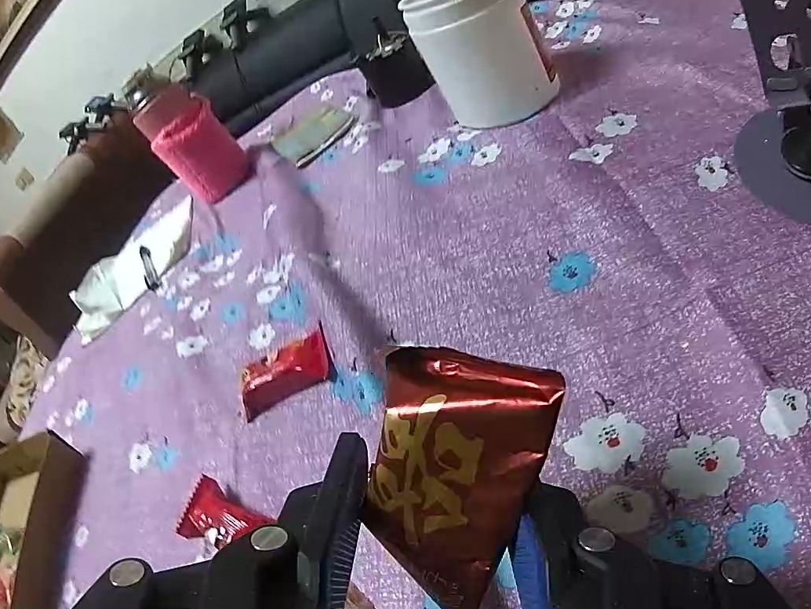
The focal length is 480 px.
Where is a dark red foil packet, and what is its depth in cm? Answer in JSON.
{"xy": [456, 471], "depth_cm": 8.9}
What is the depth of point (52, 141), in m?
1.665
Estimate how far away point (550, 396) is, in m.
0.087
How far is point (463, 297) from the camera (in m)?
0.230
